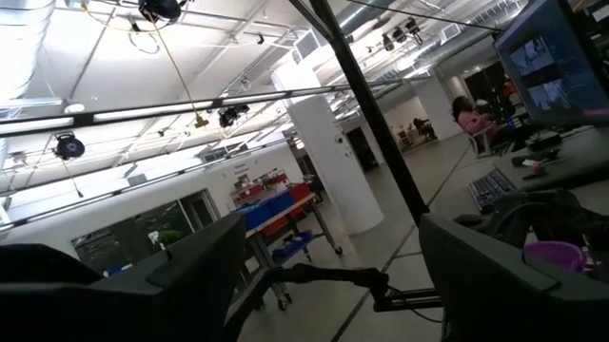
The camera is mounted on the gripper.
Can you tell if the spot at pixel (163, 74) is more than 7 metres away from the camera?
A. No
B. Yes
A
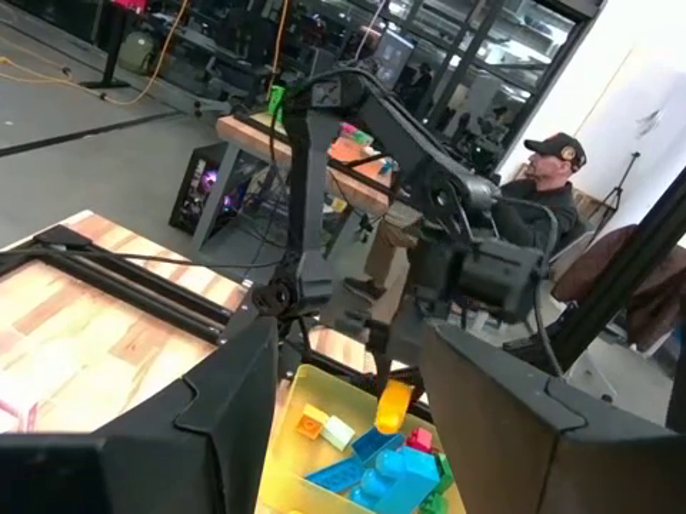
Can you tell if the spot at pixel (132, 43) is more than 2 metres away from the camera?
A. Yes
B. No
A
